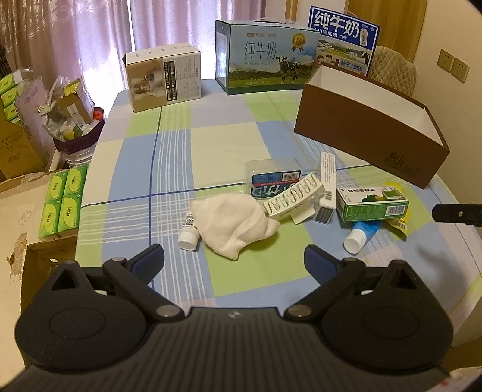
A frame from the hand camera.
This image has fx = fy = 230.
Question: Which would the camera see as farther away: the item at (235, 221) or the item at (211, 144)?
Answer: the item at (211, 144)

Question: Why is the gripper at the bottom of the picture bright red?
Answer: The gripper isn't red; it is black.

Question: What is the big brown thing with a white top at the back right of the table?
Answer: It looks like a brown box with a pale top.

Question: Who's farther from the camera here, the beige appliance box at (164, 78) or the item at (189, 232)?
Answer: the beige appliance box

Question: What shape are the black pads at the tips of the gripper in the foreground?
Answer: Rounded, like short cylinders

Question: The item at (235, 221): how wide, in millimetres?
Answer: 82 mm

